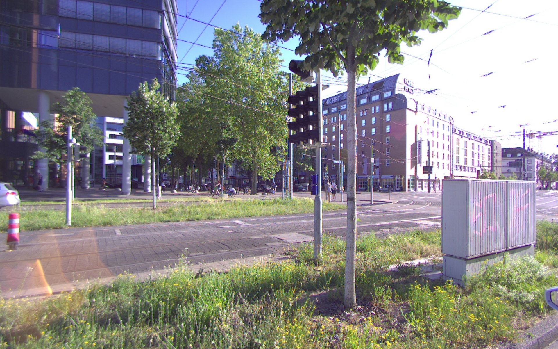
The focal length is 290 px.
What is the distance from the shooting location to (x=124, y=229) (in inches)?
368

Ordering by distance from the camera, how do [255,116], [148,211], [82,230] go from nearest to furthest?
1. [82,230]
2. [148,211]
3. [255,116]

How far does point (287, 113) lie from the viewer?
6.04 metres

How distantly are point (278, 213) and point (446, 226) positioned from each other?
1046cm

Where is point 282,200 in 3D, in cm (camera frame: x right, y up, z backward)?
(7, -162, -2026)

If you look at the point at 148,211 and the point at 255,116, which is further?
the point at 255,116

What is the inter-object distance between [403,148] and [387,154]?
4619mm

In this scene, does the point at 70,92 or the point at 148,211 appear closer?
the point at 148,211

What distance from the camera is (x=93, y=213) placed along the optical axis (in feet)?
37.2

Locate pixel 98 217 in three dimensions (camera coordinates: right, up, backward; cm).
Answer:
(-721, -154, -1128)

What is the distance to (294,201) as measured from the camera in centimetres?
2004

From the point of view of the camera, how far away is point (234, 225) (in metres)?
10.5

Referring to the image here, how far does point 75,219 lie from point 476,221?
39.9ft

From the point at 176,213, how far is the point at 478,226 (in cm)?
1166

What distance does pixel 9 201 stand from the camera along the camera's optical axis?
1420cm

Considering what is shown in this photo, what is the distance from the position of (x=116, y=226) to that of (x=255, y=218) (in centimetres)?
508

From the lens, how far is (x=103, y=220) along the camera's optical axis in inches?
420

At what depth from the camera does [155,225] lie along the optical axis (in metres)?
10.0

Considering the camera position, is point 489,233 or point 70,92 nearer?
point 489,233

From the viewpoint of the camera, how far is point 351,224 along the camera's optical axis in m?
10.6

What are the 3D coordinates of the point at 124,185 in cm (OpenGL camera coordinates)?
(-1624, -89, -2963)

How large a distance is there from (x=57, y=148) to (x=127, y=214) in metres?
13.7

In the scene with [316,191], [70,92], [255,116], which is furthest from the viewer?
[255,116]
